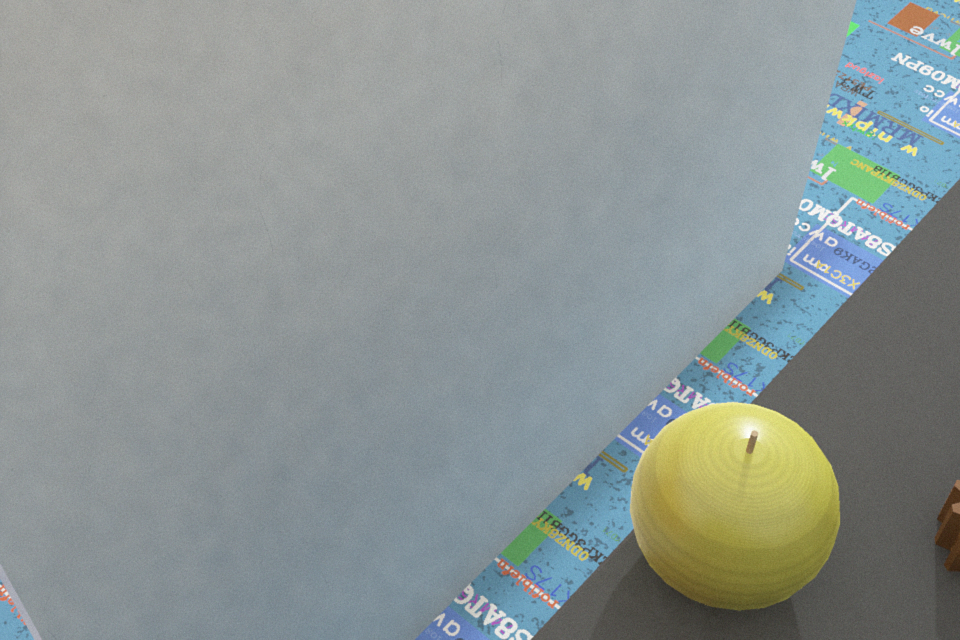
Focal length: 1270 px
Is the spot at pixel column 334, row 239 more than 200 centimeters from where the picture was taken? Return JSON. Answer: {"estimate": false}
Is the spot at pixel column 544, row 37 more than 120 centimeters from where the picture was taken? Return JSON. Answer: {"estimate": false}
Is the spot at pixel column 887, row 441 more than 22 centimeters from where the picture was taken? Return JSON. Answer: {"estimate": true}
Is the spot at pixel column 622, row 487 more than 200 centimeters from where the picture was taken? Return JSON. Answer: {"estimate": false}
